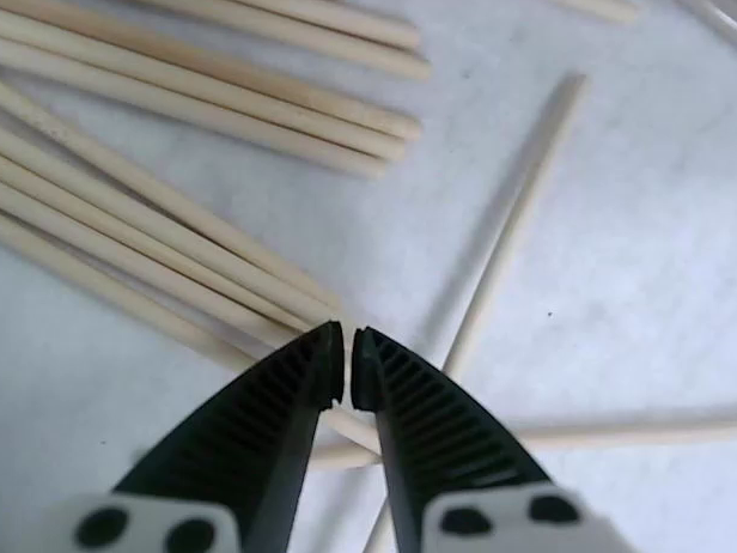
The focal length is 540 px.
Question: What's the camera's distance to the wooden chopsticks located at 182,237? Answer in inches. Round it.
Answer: 5 in

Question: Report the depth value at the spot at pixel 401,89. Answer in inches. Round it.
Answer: 5 in

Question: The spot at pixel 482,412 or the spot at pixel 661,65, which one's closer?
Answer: the spot at pixel 482,412

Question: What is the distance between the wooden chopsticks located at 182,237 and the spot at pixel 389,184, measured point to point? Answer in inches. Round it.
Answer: 2 in

